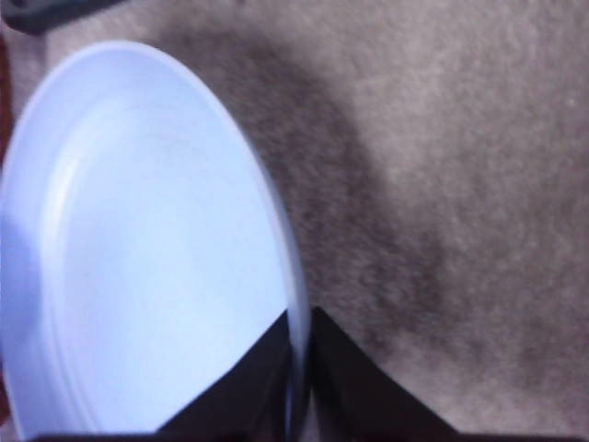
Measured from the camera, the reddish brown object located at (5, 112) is 9.4 inches away.
